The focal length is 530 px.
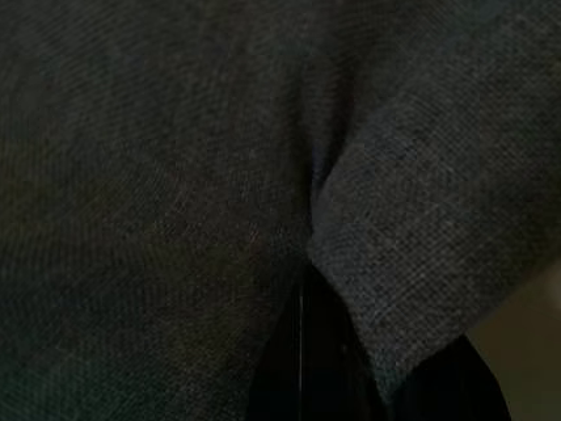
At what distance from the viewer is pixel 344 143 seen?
9.3cm

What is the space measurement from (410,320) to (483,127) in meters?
0.03

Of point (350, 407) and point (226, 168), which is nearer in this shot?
point (350, 407)

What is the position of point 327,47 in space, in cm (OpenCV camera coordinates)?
(0.8, -2.8, 9.1)

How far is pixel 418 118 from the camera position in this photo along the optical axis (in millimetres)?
78

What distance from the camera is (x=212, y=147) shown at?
9.5 centimetres

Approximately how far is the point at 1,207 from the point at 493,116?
0.270 ft

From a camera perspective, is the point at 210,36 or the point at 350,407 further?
the point at 210,36

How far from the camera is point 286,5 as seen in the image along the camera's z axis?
0.09 meters

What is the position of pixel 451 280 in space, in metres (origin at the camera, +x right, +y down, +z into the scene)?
(0.023, 0.009, 0.071)

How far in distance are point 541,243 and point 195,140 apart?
0.192 ft

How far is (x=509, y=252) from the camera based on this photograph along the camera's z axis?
72 mm

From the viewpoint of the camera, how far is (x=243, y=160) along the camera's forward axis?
0.312ft

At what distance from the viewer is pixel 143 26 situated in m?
0.10

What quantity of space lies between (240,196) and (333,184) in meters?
0.02

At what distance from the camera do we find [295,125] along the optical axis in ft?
0.31

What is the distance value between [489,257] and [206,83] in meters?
0.06

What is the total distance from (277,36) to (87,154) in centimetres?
3.9

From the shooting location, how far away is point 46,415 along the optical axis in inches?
3.49

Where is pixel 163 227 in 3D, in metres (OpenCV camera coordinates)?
(-0.020, 0.003, 0.094)
